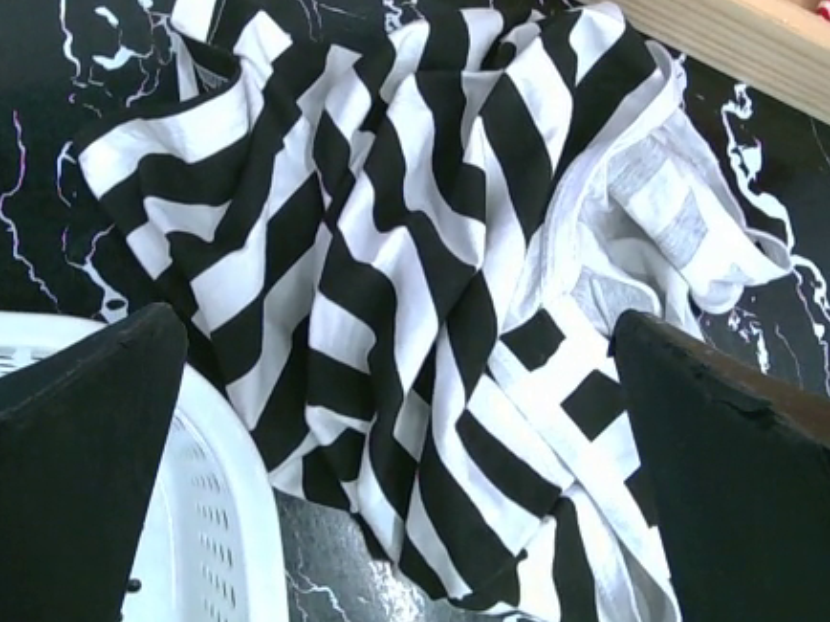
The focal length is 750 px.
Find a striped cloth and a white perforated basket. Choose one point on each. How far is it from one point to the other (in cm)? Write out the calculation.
Striped cloth: pixel (406, 236), depth ≈ 26.9 cm
White perforated basket: pixel (207, 590), depth ≈ 25.3 cm
Difference in the image plane ≈ 13.9 cm
Depth difference = 26.9 − 25.3 = 1.6 cm
Total distance = √(difference in the image plane² + depth difference²) = √(13.9² + 1.6²) = 14.0 cm
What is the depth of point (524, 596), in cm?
26.9
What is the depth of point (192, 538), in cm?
26.5
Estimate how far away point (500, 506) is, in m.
0.261
